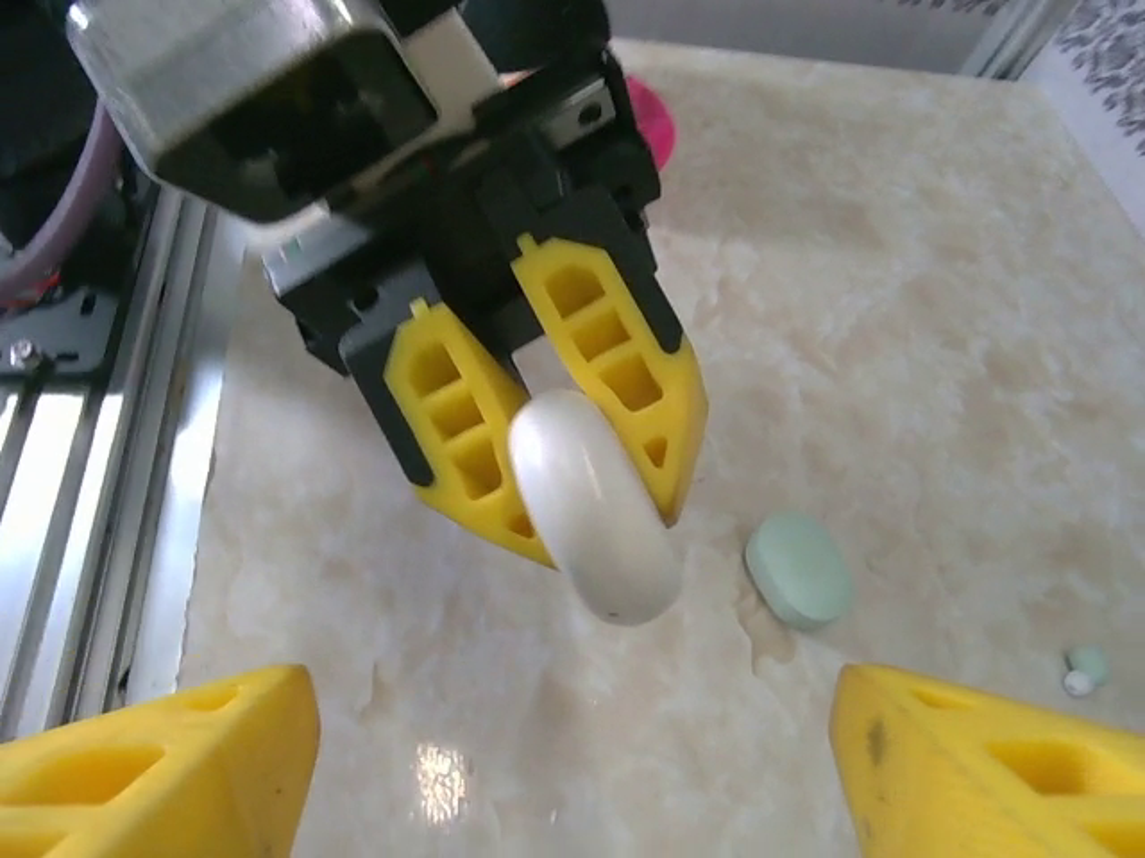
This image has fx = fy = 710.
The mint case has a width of 4.6 cm.
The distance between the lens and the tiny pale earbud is 36.9 cm.
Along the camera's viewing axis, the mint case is 35.1 cm out.
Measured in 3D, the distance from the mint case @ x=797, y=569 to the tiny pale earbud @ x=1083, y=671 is 17.0 cm.
